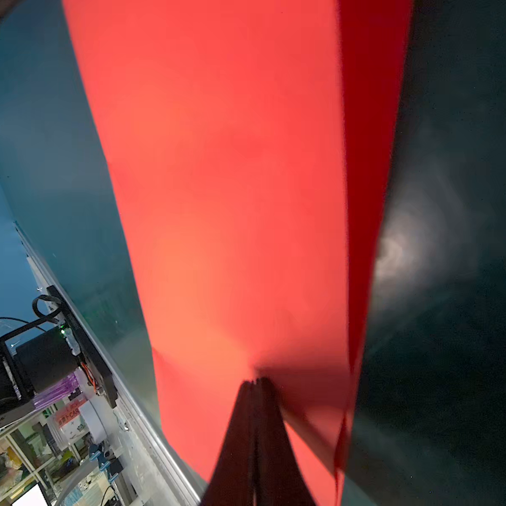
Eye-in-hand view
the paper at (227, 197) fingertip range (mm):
64
